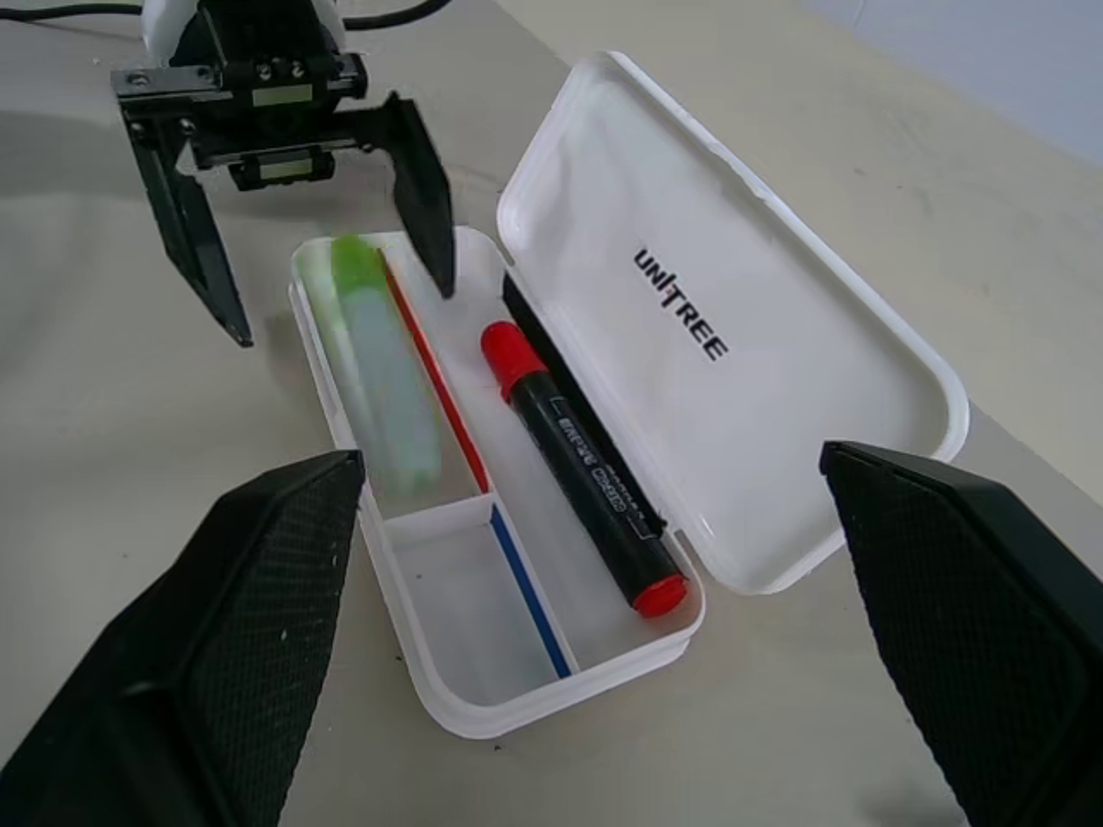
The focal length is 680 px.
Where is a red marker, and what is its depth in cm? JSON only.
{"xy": [648, 578], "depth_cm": 20.2}
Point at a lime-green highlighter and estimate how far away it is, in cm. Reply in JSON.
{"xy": [400, 435], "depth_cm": 24.0}
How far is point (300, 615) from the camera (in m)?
0.08
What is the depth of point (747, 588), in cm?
20.4
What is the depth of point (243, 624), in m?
0.06
